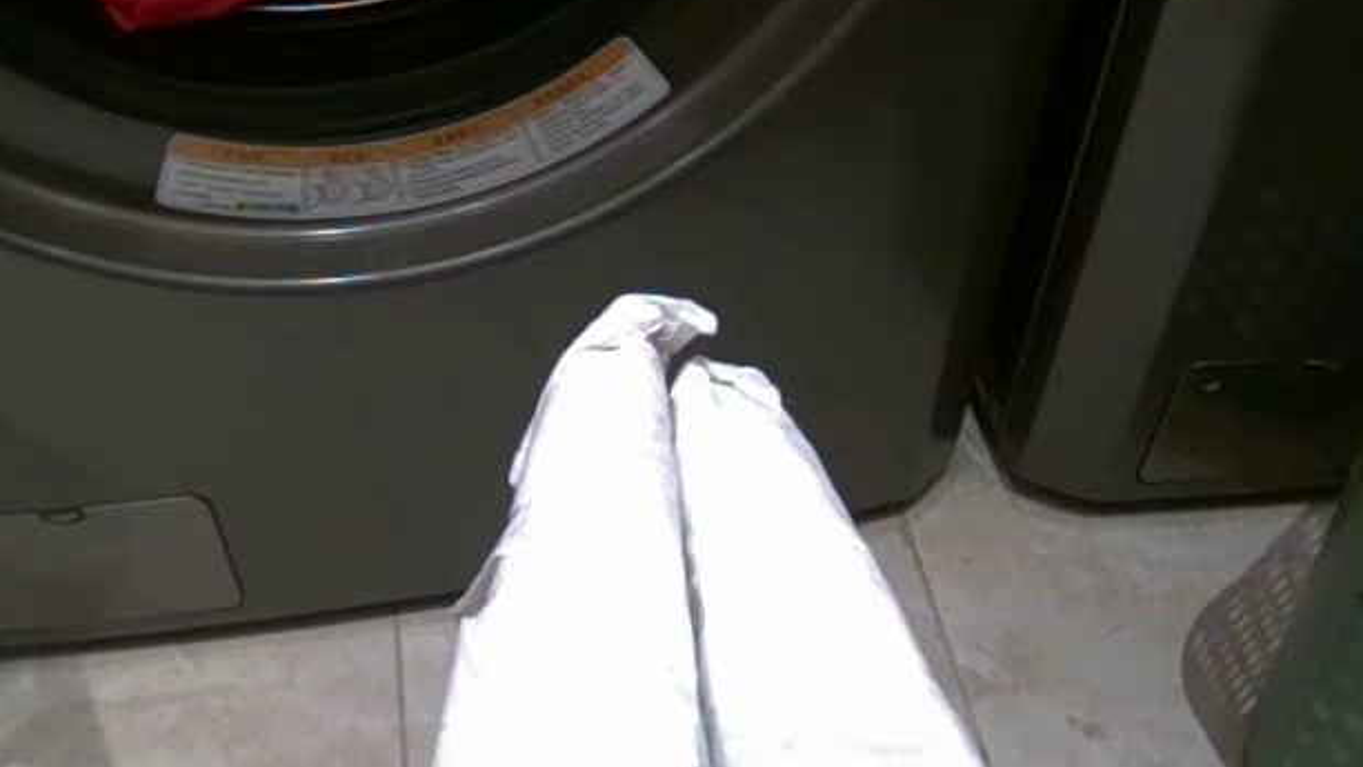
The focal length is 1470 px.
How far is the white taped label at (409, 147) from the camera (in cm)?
67.0
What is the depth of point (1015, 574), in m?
0.890
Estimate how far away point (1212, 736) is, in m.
0.811
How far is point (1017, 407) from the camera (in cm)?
88.4
